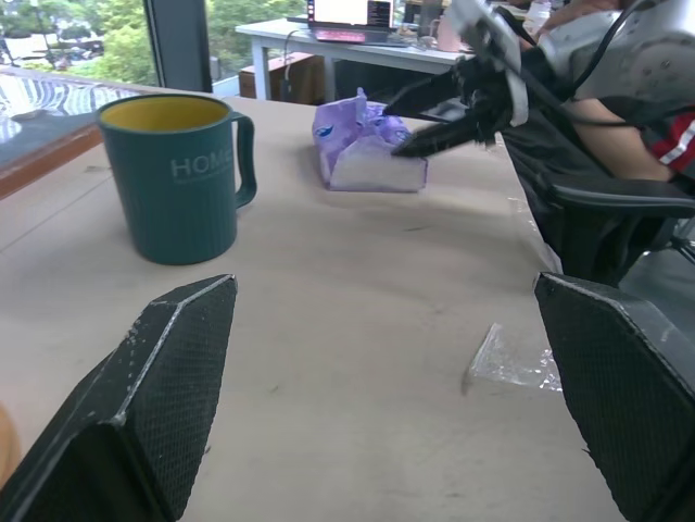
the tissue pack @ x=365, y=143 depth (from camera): 0.372 metres
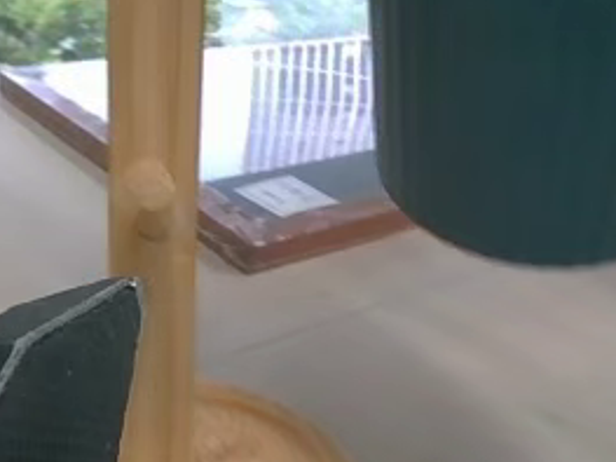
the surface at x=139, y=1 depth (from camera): 0.183 metres
